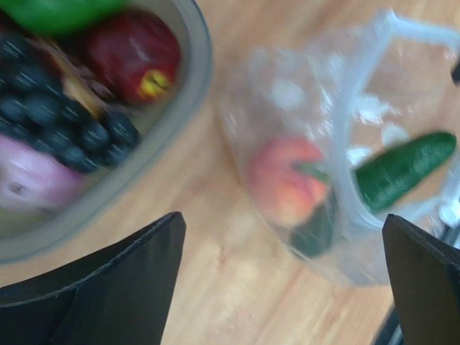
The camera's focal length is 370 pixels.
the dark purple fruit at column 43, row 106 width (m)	0.018
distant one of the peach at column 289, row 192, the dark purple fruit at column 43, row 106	peach
